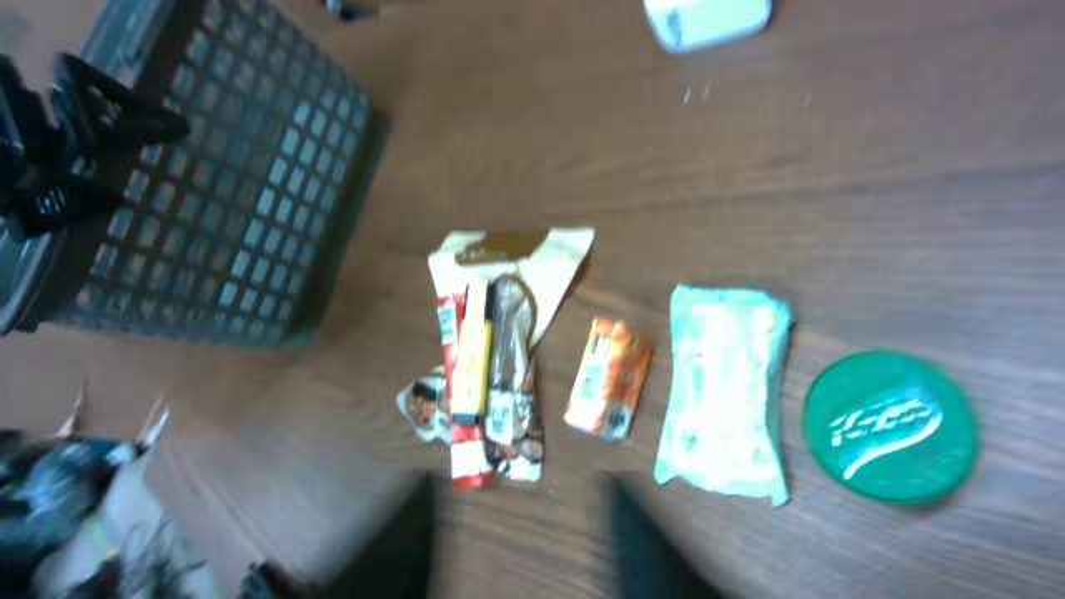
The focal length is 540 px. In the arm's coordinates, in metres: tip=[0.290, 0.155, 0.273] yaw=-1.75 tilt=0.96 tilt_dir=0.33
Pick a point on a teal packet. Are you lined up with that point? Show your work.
Teal packet: at (729, 323)
Going straight down, the gripper lands at: (801, 503)
Offset right in the picture ≈ -0.021 m
Offset up in the picture ≈ 0.106 m
Picture right, in the arm's axes = (cos(yaw), sin(yaw)) = (cos(-1.75), sin(-1.75)) = (-0.178, -0.984)
Picture up, in the arm's axes = (-sin(yaw), cos(yaw)) = (0.984, -0.178)
Move = offset right · picture right + offset up · picture up = -0.021 · (-0.178, -0.984) + 0.106 · (0.984, -0.178) = (0.108, 0.002) m
Goal = tip + move = (0.290, 0.155) + (0.108, 0.002) = (0.398, 0.157) m
Length of the move = √(0.108² + 0.002²) = 0.108 m
Lined up (within 0.02 m)? 0.108 ≥ 0.02, so no
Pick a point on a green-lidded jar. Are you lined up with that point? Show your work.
Green-lidded jar: at (889, 418)
Going straight down, the gripper lands at: (801, 503)
Offset right in the picture ≈ 0.053 m
Offset up in the picture ≈ 0.034 m
Picture right, in the arm's axes = (cos(yaw), sin(yaw)) = (cos(-1.75), sin(-1.75)) = (-0.178, -0.984)
Picture up, in the arm's axes = (-sin(yaw), cos(yaw)) = (0.984, -0.178)
Move = offset right · picture right + offset up · picture up = 0.053 · (-0.178, -0.984) + 0.034 · (0.984, -0.178) = (0.024, -0.058) m
Goal = tip + move = (0.290, 0.155) + (0.024, -0.058) = (0.314, 0.097) m
Length of the move = √(0.024² + (-0.058)²) = 0.063 m
Lined up (within 0.02 m)? 0.063 ≥ 0.02, so no
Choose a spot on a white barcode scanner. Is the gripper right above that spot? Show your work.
White barcode scanner: at (693, 24)
Going straight down, the gripper lands at: (801, 503)
Offset right in the picture ≈ -0.019 m
Offset up in the picture ≈ 0.357 m
Picture right, in the arm's axes = (cos(yaw), sin(yaw)) = (cos(-1.75), sin(-1.75)) = (-0.178, -0.984)
Picture up, in the arm's axes = (-sin(yaw), cos(yaw)) = (0.984, -0.178)
Move = offset right · picture right + offset up · picture up = -0.019 · (-0.178, -0.984) + 0.357 · (0.984, -0.178) = (0.355, -0.045) m
Goal = tip + move = (0.290, 0.155) + (0.355, -0.045) = (0.645, 0.110) m
Length of the move = √(0.355² + (-0.045)²) = 0.358 m
Lined up (within 0.02 m)? 0.358 ≥ 0.02, so no
